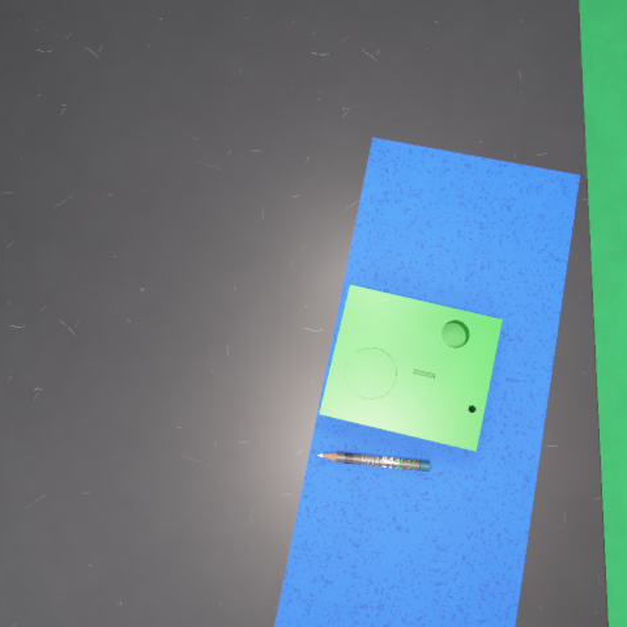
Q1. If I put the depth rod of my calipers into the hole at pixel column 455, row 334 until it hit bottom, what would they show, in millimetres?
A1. 21

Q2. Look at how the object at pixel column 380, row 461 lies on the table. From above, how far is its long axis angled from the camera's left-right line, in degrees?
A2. 6

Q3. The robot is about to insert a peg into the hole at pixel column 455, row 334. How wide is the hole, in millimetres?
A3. 27

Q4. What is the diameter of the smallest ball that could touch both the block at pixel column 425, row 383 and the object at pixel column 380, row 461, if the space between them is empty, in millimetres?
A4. 20

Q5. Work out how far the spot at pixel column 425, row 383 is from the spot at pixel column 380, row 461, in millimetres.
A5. 90

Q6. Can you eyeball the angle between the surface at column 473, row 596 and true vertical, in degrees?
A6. 90

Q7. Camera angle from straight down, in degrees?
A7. 10

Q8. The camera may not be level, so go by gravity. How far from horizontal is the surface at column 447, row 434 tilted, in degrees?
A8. 0

